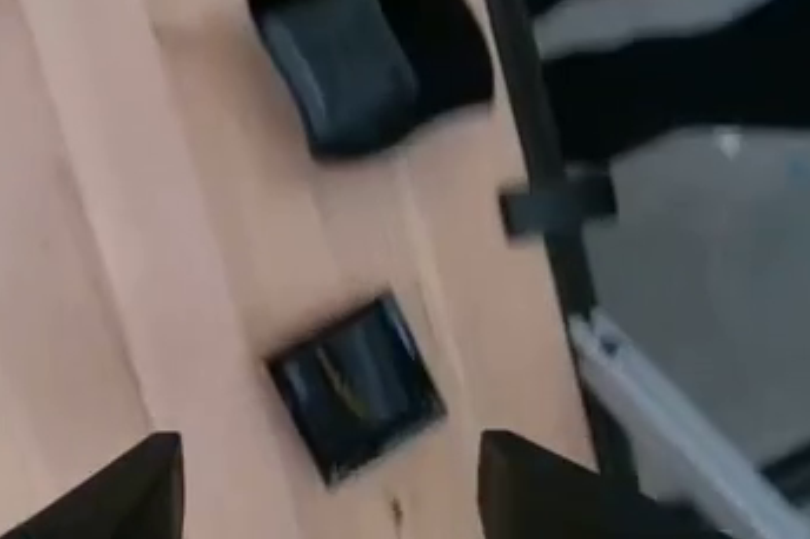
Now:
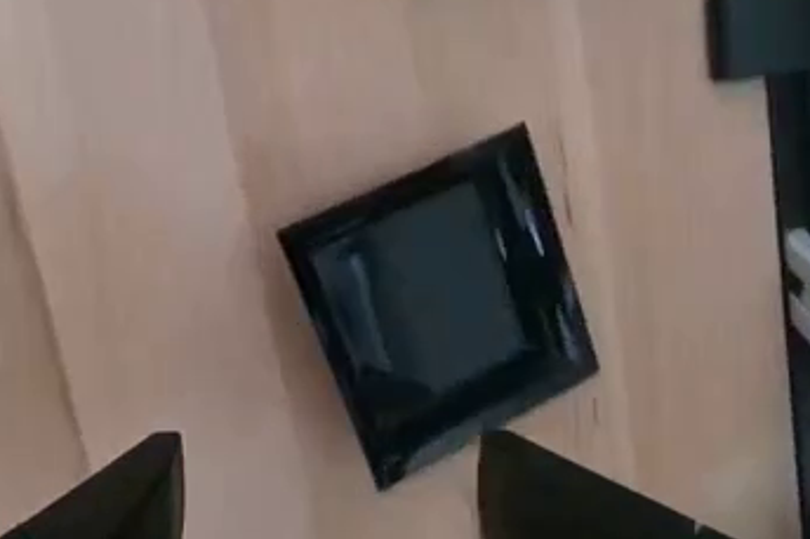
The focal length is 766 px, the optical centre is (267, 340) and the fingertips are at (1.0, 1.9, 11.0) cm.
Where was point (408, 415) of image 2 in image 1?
[342, 450]
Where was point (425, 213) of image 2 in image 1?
[345, 335]
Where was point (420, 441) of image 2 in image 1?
[350, 465]
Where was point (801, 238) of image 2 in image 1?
[576, 325]
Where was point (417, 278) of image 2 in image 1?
[343, 373]
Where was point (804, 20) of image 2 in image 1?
[559, 208]
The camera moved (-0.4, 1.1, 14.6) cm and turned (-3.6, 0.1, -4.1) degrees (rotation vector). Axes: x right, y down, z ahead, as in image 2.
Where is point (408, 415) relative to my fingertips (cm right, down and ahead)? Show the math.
Same point in image 1: (342, 450)
Lens distortion: small
Corrected for the turn = (342, 450) rotated by (3.6, -0.1, 4.1) degrees = (334, 406)
Parallax in x = 334 − 408 = -74 px
Pixels from centre = 334 − 267 = 67 px
Depth = (focal length × move right − pixels from centre × move ahead) ÷ parallax = (766 × (-0.4) − 67 × 14.6) ÷ (-74) = (-306.4 − 978.2) ÷ (-74) = -1284.6 ÷ (-74) = 17.4 cm
Right of the camera = (x − centre x) × depth ÷ focal length = (408 − 267) × 17.4 ÷ 766 = 3.2 cm
Down from the camera = (y − centre y) × depth ÷ focal length = (415 − 340) × 17.4 ÷ 766 = 1.7 cm
Offset = (right, down, depth) − fingertips = (3.2, 1.7, 17.4) − (1.0, 1.9, 11.0) = (2.2, -0.2, 6.4) cm
Between the fingers? no
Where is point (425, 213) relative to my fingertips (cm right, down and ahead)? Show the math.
Same point in image 1: (345, 335)
Lens distortion: small
Corrected for the turn = (345, 335) rotated by (3.6, -0.1, 4.1) degrees = (346, 292)
Parallax in x = 346 − 425 = -79 px
Pixels from centre = 346 − 267 = 79 px
Depth = (focal length × move right − pixels from centre × move ahead) ÷ parallax = (766 × (-0.4) − 79 × 14.6) ÷ (-79) = (-306.4 − 1153.4) ÷ (-79) = -1459.8 ÷ (-79) = 18.5 cm
Right of the camera = (x − centre x) × depth ÷ focal length = (425 − 267) × 18.5 ÷ 766 = 3.8 cm
Down from the camera = (y − centre y) × depth ÷ focal length = (213 − 340) × 18.5 ÷ 766 = -3.1 cm
Offset = (right, down, depth) − fingertips = (3.8, -3.1, 18.5) − (1.0, 1.9, 11.0) = (2.8, -5.0, 7.5) cm
Between the fingers? no
